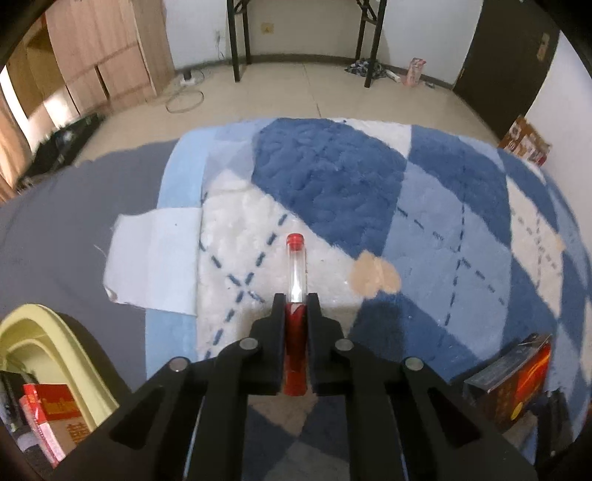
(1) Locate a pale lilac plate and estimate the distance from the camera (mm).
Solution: No pale lilac plate in view, so I can't say.
